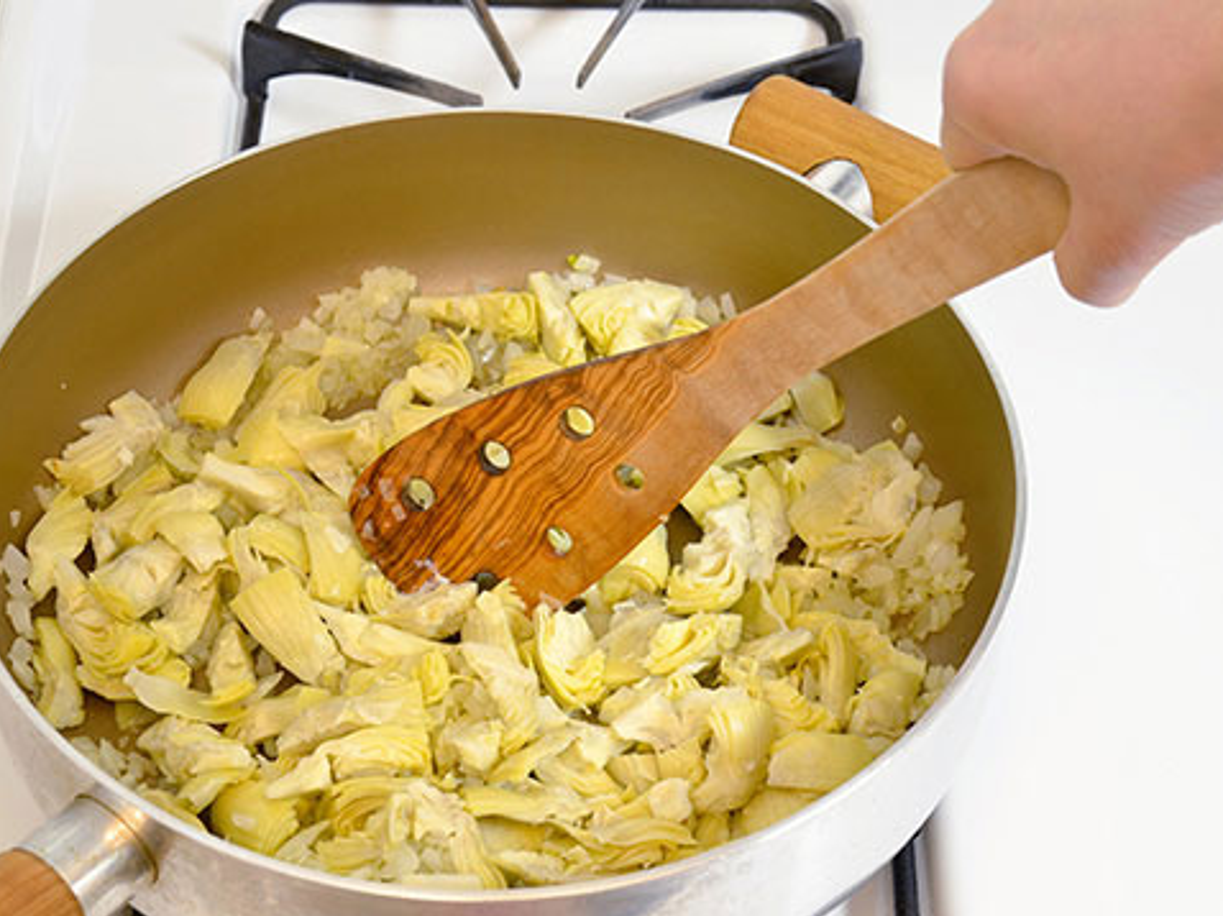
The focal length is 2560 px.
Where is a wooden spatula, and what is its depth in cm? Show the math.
Position in the image: (674, 405)
Edge pixels: (382, 564), (1063, 185)
Size in pixels = √((1063 − 382)² + (564 − 185)²) = 779 px
True size ≈ 20.8 cm
Distance = focal length × true size / size in pixels = 2560 × 20.8 / 779 = 68.4 cm
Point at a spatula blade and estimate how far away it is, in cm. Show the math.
Position in the image: (538, 482)
Edge pixels: (364, 546), (727, 433)
Size in pixels = √((727 − 364)² + (546 − 433)²) = 380 px
True size ≈ 10.3 cm
Distance = focal length × true size / size in pixels = 2560 × 10.3 / 380 = 69.4 cm
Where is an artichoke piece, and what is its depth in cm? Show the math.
Position in the image: (356, 715)
Edge pixels: (280, 738), (420, 694)
Size in pixels = √((420 − 280)² + (738 − 694)²) = 147 px
True size ≈ 3.8 cm
Distance = focal length × true size / size in pixels = 2560 × 3.8 / 147 = 66.2 cm
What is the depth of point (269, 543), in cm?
70.3
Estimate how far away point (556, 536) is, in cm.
69.6
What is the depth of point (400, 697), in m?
0.664
